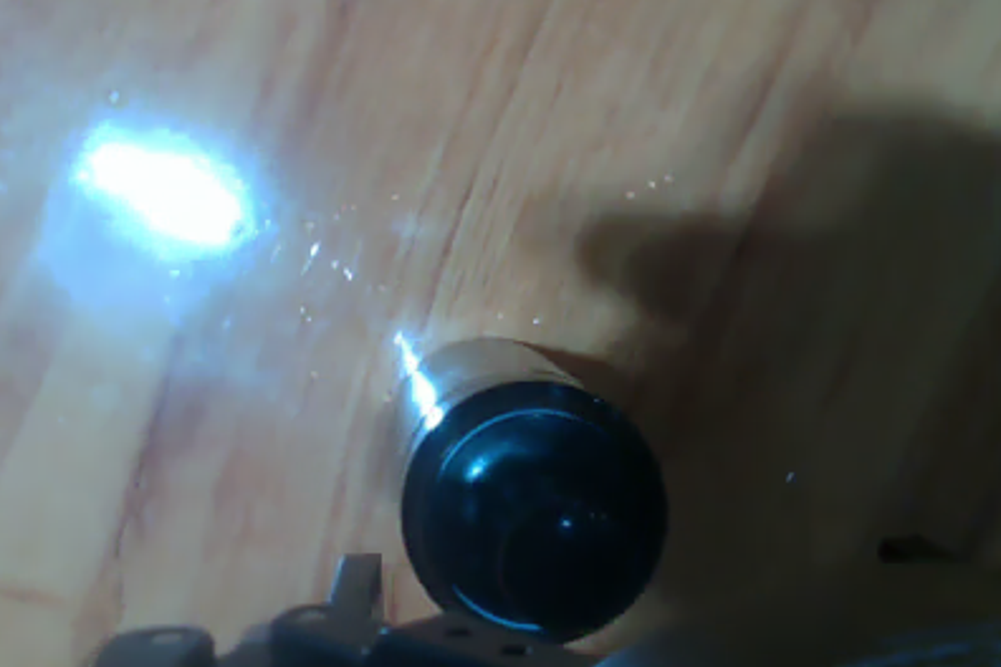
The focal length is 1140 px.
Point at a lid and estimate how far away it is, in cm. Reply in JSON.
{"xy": [537, 506], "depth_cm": 23.6}
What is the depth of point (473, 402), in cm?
27.4
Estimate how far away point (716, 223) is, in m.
0.386
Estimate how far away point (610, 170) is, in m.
0.383
